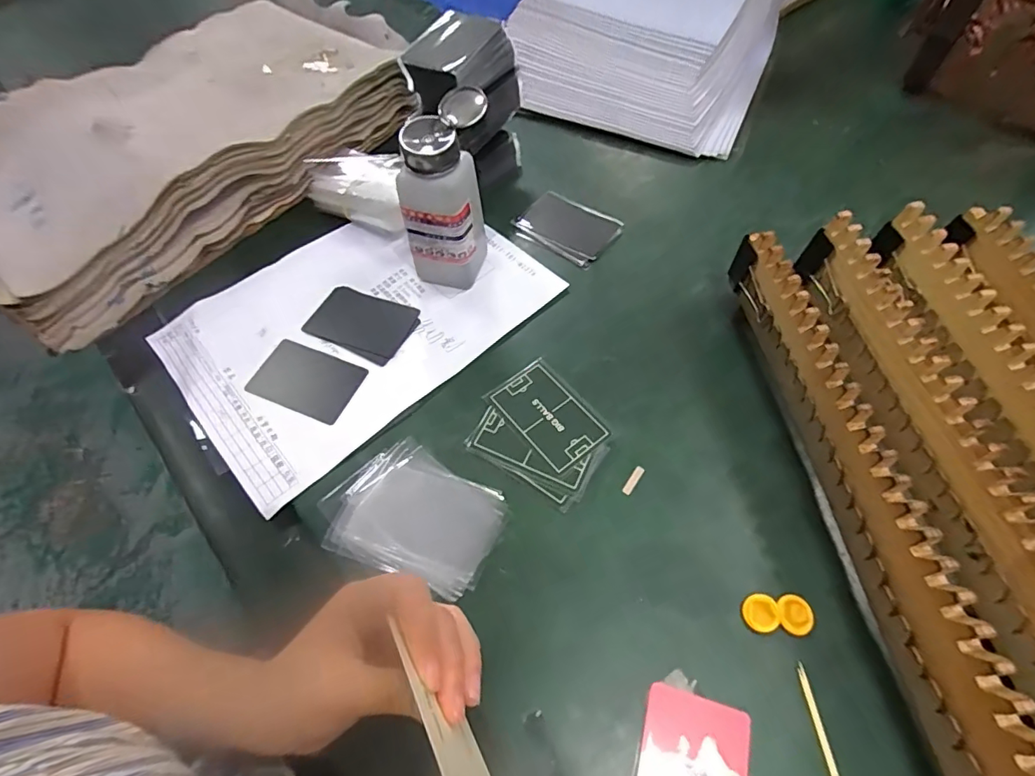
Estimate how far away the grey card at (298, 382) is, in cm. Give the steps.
Edges: (261, 365), (350, 401)
Physical size ≈ 7.7 cm
Apparent size = √((350 − 261)² + (401 − 365)²) = 96 px
Focal length ≈ 490 px
Distance from the camera = focal length × physical size ÷ apparent size = 490 × 7.7 ÷ 96 = 39.3 cm
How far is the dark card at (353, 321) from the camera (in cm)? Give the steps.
Edges: (321, 303), (406, 340)
Physical size ≈ 8.0 cm
Apparent size = √((406 − 321)² + (340 − 303)²) = 93 px
Distance from the camera = focal length × physical size ÷ apparent size = 490 × 8.0 ÷ 93 = 42.2 cm
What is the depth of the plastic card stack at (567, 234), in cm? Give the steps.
Edges: (527, 208), (607, 248)
Physical size ≈ 8.5 cm
Apparent size = √((607 − 527)² + (248 − 208)²) = 89 px
Distance from the camera = focal length × physical size ÷ apparent size = 490 × 8.5 ÷ 89 = 46.8 cm
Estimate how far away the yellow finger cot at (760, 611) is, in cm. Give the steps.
Edges: (760, 592), (760, 634)
Physical size ≈ 2.4 cm
Apparent size = 634 − 592 = 42 px
Distance from the camera = focal length × physical size ÷ apparent size = 490 × 2.4 ÷ 42 = 28.0 cm
